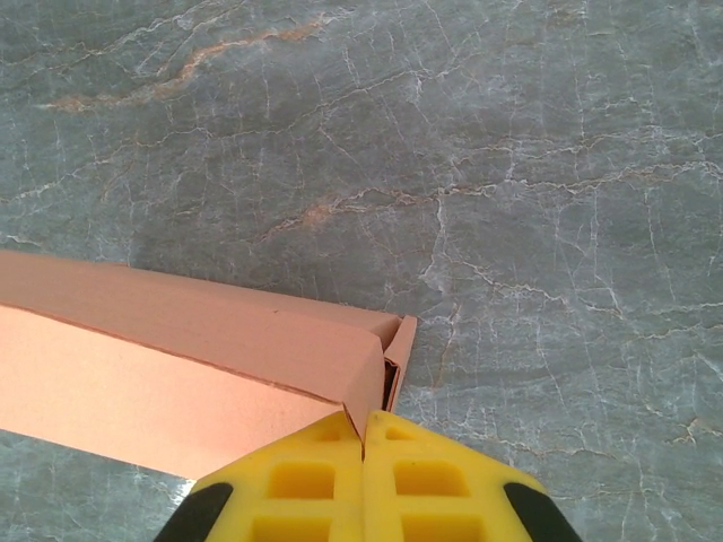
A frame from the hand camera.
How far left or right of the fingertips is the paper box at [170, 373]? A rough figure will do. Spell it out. Left: two inches
